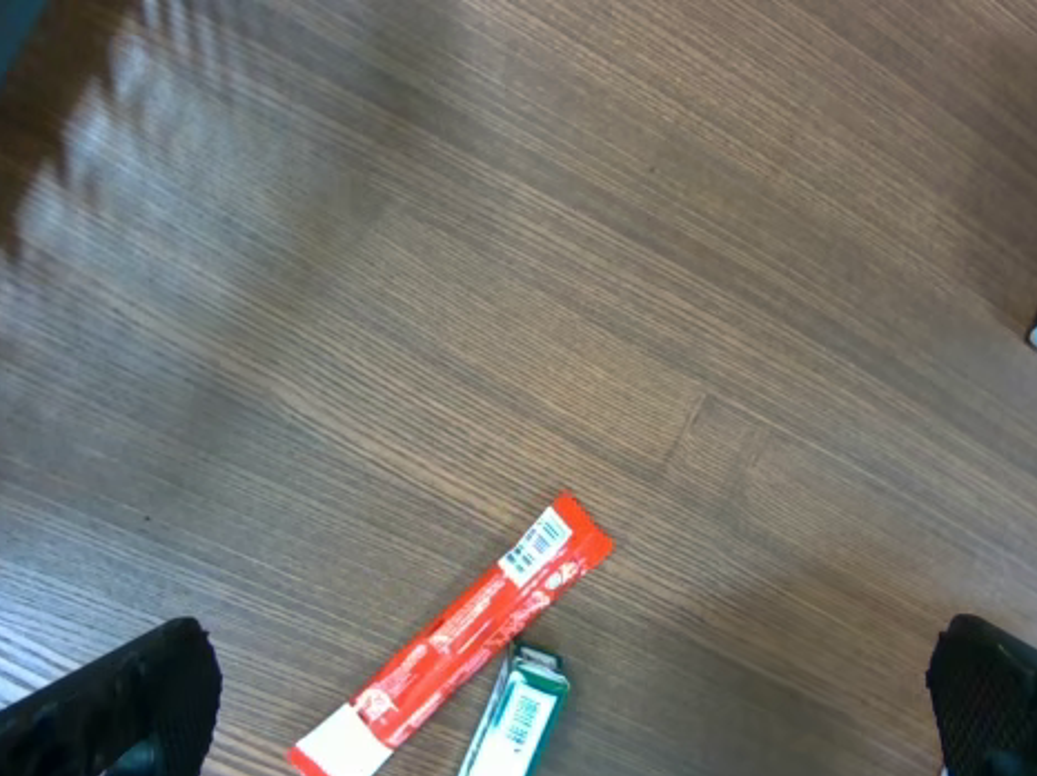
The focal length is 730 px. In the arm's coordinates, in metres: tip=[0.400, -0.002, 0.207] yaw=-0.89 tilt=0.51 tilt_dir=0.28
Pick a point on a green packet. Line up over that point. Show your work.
Green packet: pixel (528, 692)
Spot straight below the gripper: (464, 486)
Error right in the picture ≈ 0.022 m
Error up in the picture ≈ -0.077 m
Picture right, in the arm's axes = (cos(yaw), sin(yaw)) = (cos(-0.89), sin(-0.89)) = (0.629, -0.777)
Picture up, in the arm's axes = (-sin(yaw), cos(yaw)) = (0.777, 0.629)
Move = error right × picture right + error up × picture up = 0.022 × (0.629, -0.777) + (-0.077) × (0.777, 0.629) = (-0.046, -0.066) m
New position = tip + move = (0.400, -0.002) + (-0.046, -0.066) = (0.354, -0.068) m
Length of the move = √((-0.046)² + (-0.066)²) = 0.080 m
Already lined up (within 0.02 m)? 0.080 ≥ 0.02, so no
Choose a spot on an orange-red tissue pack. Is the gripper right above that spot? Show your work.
Orange-red tissue pack: pixel (341, 752)
Spot straight below the gripper: (464, 486)
Error right in the picture ≈ -0.050 m
Error up in the picture ≈ -0.110 m
Picture right, in the arm's axes = (cos(yaw), sin(yaw)) = (cos(-0.89), sin(-0.89)) = (0.629, -0.777)
Picture up, in the arm's axes = (-sin(yaw), cos(yaw)) = (0.777, 0.629)
Move = error right × picture right + error up × picture up = -0.050 × (0.629, -0.777) + (-0.110) × (0.777, 0.629) = (-0.117, -0.030) m
New position = tip + move = (0.400, -0.002) + (-0.117, -0.030) = (0.283, -0.032) m
Length of the move = √((-0.117)² + (-0.030)²) = 0.121 m
Lined up (within 0.02 m)? 0.121 ≥ 0.02, so no
